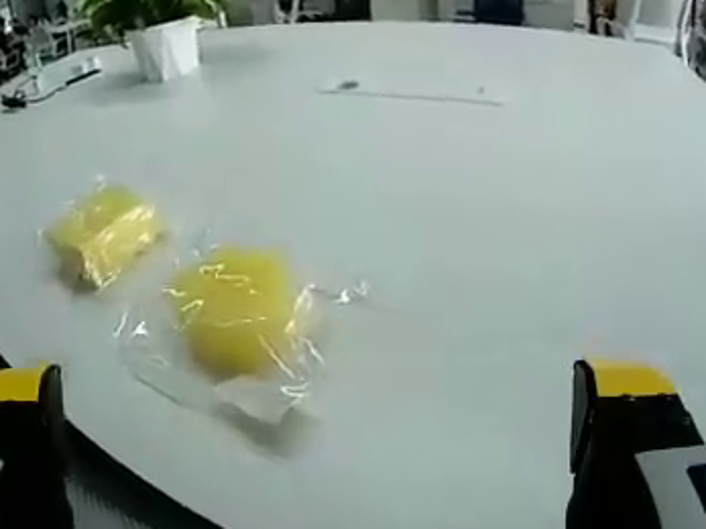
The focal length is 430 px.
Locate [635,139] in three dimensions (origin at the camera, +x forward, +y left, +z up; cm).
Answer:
(45.5, -37.3, 14.1)

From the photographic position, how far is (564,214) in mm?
351

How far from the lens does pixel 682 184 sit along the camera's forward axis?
0.36 metres

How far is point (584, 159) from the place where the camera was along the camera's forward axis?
423mm

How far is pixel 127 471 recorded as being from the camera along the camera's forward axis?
199mm

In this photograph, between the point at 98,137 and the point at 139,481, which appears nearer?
the point at 139,481

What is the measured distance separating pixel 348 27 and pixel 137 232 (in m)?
1.04

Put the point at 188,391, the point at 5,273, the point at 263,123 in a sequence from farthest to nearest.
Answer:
the point at 263,123 → the point at 5,273 → the point at 188,391

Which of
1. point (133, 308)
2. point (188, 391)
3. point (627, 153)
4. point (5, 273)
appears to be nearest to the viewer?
point (188, 391)

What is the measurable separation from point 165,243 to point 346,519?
0.931 ft

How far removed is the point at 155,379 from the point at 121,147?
0.44m

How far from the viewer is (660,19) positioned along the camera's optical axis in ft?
5.32

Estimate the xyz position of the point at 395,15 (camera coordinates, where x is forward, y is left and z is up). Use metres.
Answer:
(2.879, -0.361, 1.885)

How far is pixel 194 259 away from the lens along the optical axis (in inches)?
13.45

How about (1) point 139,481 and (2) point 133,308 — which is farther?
(2) point 133,308

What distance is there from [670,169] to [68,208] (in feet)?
2.31

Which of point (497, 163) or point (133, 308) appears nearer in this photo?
point (133, 308)

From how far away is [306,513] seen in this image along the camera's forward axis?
0.599 feet

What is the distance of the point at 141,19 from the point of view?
27.25 inches

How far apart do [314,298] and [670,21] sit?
257.0cm

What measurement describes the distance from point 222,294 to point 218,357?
0.128 ft

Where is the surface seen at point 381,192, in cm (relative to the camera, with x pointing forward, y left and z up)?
(40.3, -2.7, 6.8)

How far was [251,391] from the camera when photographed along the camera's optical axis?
24.1cm
